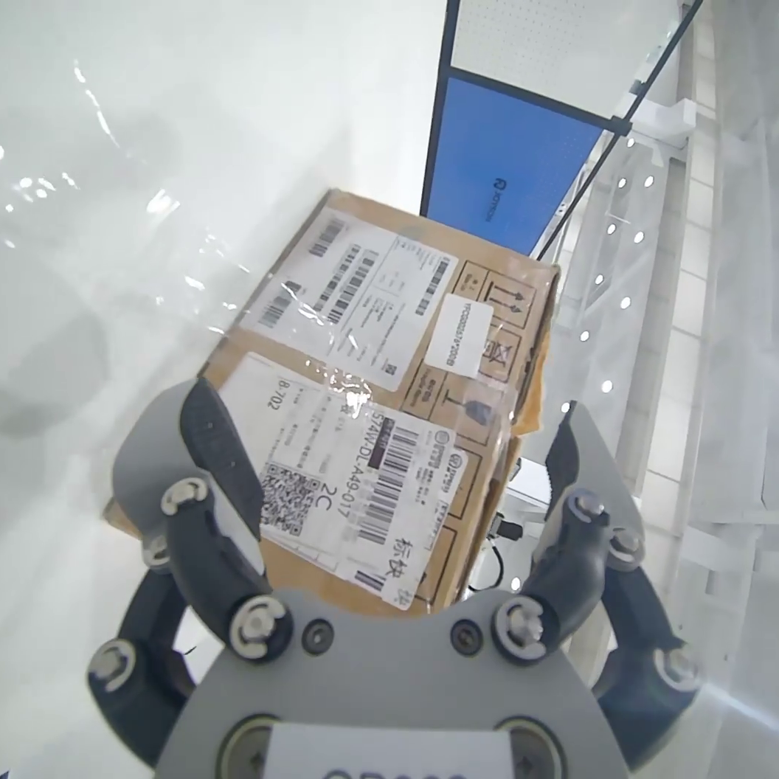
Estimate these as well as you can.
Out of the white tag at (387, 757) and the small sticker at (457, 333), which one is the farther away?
the small sticker

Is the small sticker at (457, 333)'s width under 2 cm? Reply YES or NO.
NO

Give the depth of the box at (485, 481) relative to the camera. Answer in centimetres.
about 17.4 cm

